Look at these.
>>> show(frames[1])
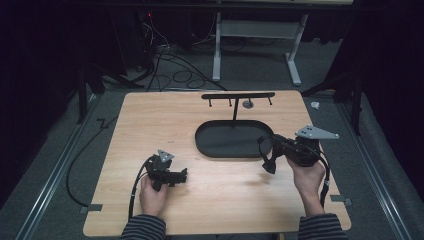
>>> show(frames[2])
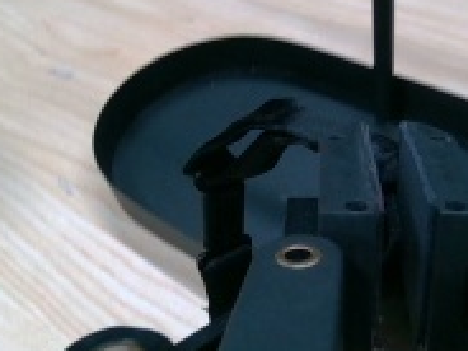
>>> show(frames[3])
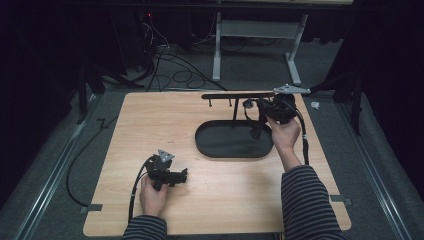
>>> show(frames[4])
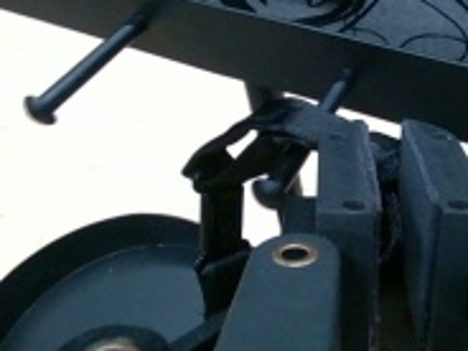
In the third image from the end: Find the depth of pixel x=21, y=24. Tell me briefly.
Approximately 51.3 cm.
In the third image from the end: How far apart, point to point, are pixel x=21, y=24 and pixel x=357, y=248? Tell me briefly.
approx 49.9 cm
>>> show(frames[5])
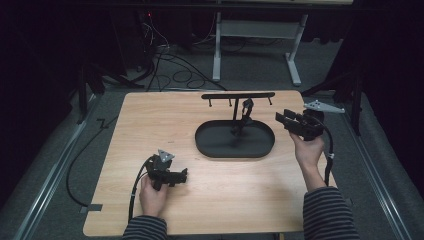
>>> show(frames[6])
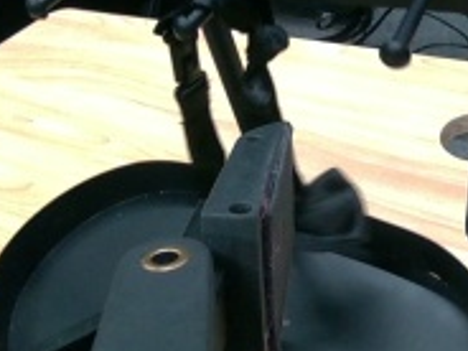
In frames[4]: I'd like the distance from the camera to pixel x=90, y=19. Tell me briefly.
Depth: 18.1 cm.
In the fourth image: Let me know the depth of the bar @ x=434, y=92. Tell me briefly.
Somewhere near 12.5 cm.
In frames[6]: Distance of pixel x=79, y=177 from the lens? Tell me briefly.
44.7 cm from the camera.
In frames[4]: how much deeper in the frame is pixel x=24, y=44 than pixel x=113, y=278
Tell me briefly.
20.4 cm behind.
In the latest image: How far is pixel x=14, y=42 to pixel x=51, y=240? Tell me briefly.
Roughly 36.1 cm in a straight line.
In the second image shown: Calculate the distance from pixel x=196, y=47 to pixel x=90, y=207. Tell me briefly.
Just about 12.7 cm.
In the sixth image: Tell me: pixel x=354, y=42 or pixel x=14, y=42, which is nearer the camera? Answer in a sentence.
That would be pixel x=14, y=42.
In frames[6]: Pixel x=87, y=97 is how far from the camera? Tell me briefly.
Estimated at 53.2 cm.
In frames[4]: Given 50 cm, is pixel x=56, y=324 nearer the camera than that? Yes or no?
yes
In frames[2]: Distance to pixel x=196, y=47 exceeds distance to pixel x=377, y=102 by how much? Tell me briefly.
Looks like 5.6 cm.
